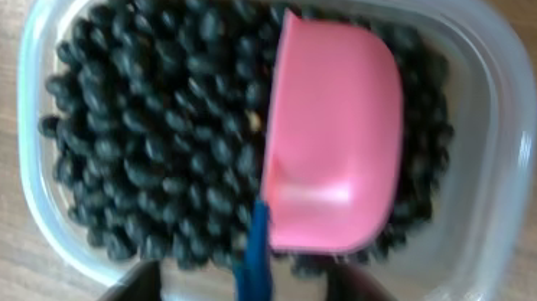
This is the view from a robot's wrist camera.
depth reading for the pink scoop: 12.9 centimetres
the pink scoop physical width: 3.7 centimetres
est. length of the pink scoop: 6.6 centimetres
